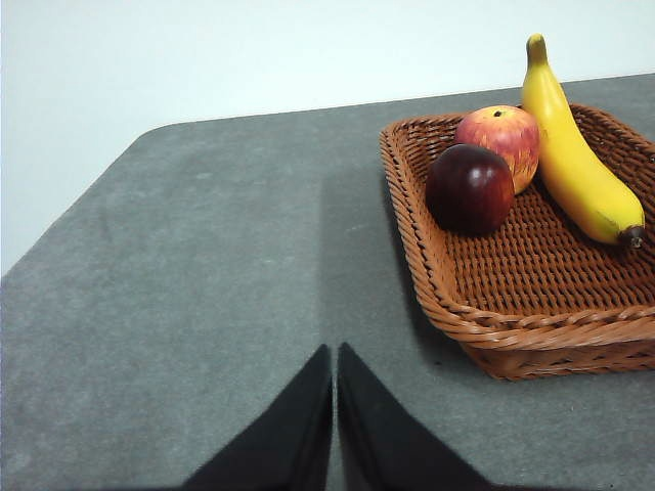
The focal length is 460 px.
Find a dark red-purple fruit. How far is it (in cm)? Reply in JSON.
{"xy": [469, 186], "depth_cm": 32.6}
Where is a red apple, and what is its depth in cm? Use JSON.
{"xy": [506, 130], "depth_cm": 35.9}
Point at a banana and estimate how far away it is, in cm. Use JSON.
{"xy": [604, 207], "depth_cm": 30.9}
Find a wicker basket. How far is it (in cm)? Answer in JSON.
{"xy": [539, 301], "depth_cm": 28.8}
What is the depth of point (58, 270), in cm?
39.1
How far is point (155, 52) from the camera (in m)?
0.653
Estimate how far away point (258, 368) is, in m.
0.279
